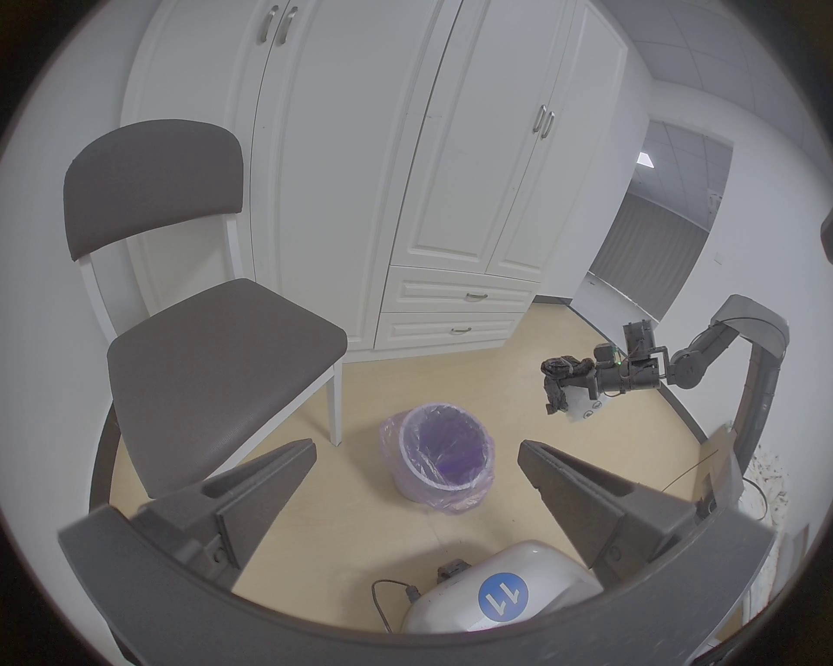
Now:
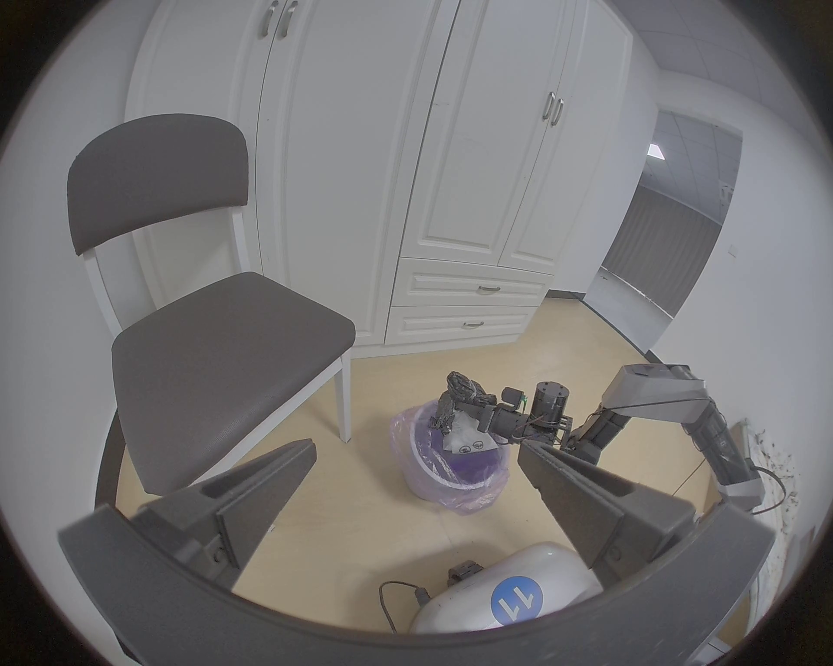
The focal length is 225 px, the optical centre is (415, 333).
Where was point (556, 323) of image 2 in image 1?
[542, 328]
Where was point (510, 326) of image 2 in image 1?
[497, 331]
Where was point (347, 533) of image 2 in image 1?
[339, 534]
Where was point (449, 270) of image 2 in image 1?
[437, 278]
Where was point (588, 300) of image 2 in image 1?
[574, 305]
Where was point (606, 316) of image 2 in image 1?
[592, 321]
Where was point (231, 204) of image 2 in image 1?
[226, 211]
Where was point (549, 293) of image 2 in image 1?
[536, 298]
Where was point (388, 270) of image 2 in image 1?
[378, 277]
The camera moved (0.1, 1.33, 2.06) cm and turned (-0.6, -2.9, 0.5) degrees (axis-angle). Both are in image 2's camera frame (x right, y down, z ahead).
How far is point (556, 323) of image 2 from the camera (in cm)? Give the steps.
Match in image 1: (542, 328)
Lens distortion: too large to triangulate
Depth ≈ 160.5 cm
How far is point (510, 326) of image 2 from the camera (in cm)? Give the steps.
Match in image 1: (497, 331)
Lens distortion: small
Corrected for the turn = (497, 331) rotated by (0.6, 2.9, -0.5) degrees = (510, 328)
Disparity in y = 328 - 326 = 2 px, too small to triangulate
Depth ≈ 111.7 cm
